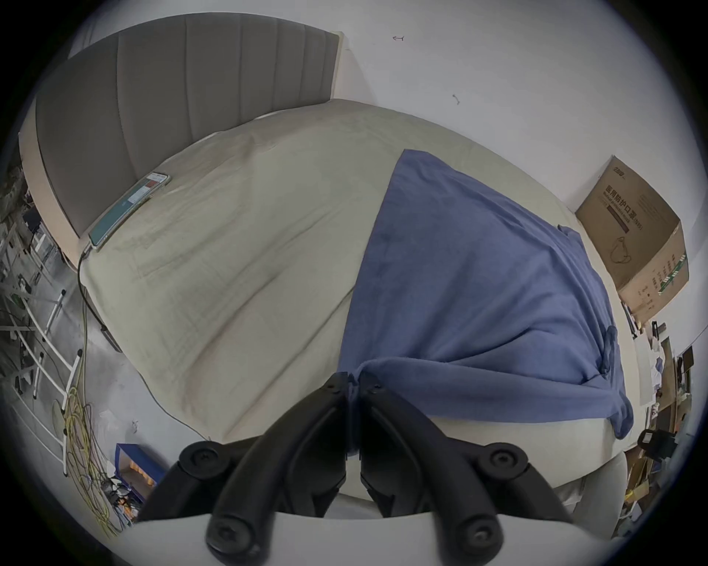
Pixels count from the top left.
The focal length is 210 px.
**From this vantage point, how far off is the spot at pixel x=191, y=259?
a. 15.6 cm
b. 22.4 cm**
a. 15.6 cm

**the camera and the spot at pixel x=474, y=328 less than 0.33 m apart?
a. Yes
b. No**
a. Yes

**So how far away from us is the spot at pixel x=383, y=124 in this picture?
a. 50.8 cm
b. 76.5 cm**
a. 50.8 cm

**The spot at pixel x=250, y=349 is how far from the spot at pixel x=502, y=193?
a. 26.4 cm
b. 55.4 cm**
b. 55.4 cm

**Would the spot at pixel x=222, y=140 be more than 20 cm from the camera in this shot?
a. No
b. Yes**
b. Yes

